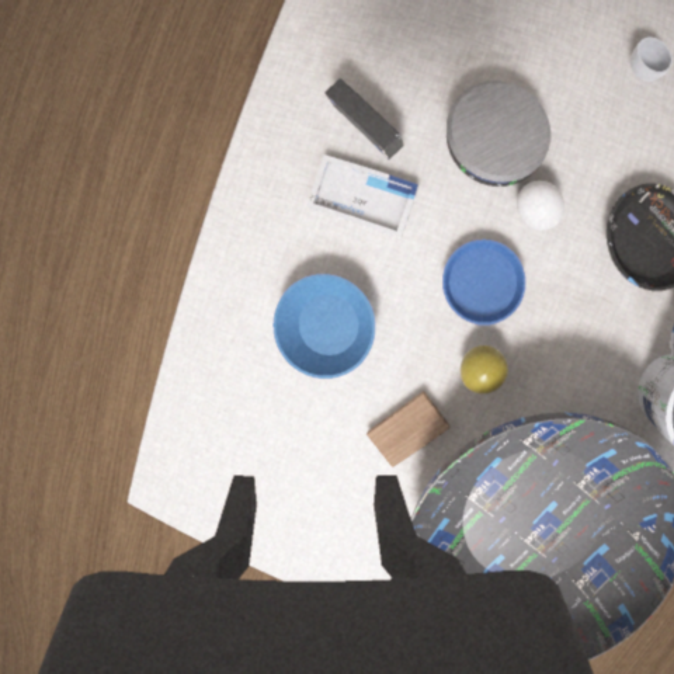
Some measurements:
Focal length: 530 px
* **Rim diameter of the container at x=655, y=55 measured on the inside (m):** 0.03 meters
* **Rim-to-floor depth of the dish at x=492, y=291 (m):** 0.01 meters
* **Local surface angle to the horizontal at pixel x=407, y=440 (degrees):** 0 deg
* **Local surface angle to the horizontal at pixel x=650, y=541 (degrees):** 58 deg
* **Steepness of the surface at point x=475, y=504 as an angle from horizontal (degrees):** 0 deg
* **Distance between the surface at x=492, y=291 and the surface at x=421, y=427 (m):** 0.13 meters
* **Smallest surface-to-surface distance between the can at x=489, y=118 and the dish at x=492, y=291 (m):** 0.05 meters
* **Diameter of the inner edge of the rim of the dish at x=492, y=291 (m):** 0.07 meters
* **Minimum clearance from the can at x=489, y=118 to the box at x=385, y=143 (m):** 0.04 meters
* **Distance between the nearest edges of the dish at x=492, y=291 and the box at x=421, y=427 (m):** 0.07 meters
